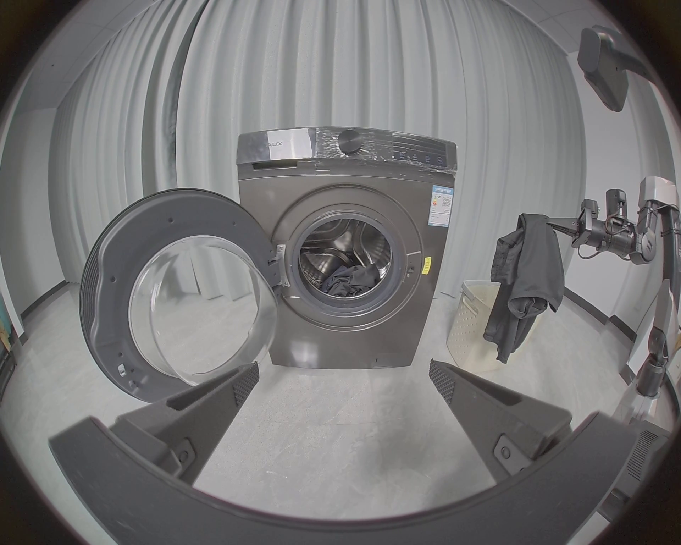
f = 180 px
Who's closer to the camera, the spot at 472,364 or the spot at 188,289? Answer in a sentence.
For the spot at 472,364 versus the spot at 188,289, closer to the camera is the spot at 472,364.
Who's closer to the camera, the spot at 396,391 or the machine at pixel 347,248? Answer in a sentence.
For the spot at 396,391 versus the machine at pixel 347,248, closer to the camera is the spot at 396,391.
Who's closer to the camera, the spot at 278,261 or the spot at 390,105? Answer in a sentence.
For the spot at 278,261 versus the spot at 390,105, closer to the camera is the spot at 278,261.
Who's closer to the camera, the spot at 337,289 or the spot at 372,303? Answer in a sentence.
For the spot at 337,289 versus the spot at 372,303, closer to the camera is the spot at 372,303.
